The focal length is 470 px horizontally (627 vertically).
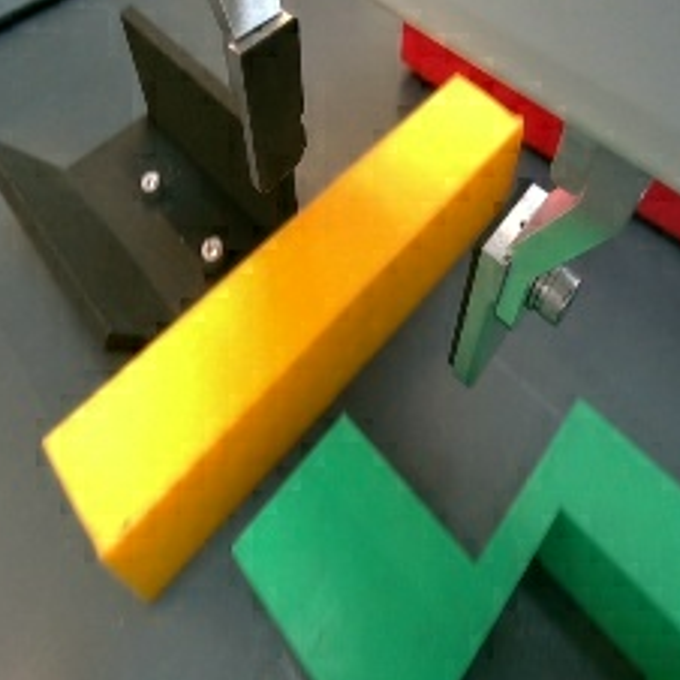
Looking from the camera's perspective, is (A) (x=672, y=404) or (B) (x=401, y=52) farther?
(B) (x=401, y=52)

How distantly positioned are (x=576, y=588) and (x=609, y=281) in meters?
0.109

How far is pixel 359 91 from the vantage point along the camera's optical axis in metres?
0.275

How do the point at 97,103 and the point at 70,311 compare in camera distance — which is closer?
the point at 70,311

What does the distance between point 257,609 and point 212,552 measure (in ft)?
0.072

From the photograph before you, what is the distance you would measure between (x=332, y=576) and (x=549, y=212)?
87 millimetres

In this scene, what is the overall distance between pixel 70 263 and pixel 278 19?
0.330 feet

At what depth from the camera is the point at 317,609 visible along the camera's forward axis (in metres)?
0.122

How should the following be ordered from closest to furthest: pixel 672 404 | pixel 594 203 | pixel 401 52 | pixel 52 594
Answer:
1. pixel 594 203
2. pixel 52 594
3. pixel 672 404
4. pixel 401 52

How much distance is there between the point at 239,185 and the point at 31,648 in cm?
15.2

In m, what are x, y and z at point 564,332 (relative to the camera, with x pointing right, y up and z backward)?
(0.094, 0.002, -0.195)

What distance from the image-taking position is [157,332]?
0.573ft

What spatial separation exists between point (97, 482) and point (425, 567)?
0.094 meters

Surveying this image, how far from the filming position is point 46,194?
0.673 feet

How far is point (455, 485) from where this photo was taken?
16.7cm

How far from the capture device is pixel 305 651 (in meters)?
0.118

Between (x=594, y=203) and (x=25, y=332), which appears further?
(x=25, y=332)

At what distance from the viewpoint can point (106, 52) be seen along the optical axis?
0.305 meters

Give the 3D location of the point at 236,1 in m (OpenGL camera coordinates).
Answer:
(-0.029, 0.072, -0.133)

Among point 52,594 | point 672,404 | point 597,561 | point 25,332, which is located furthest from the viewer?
point 25,332

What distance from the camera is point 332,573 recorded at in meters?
0.126

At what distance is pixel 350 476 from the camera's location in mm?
138

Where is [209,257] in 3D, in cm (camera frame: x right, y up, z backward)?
(-5.6, 2.7, -20.1)
